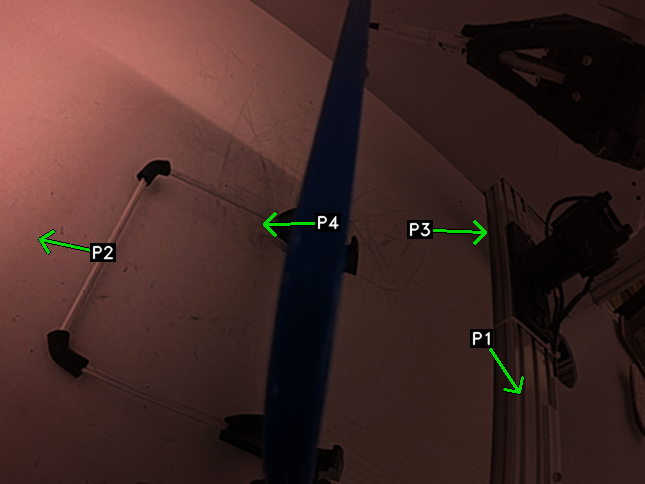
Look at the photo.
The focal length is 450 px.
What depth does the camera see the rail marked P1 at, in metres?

0.415 meters.

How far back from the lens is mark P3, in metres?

0.608 meters.

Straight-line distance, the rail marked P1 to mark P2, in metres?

0.436 meters.

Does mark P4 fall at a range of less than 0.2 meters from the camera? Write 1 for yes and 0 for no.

0

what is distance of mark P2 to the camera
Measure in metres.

0.221 meters.

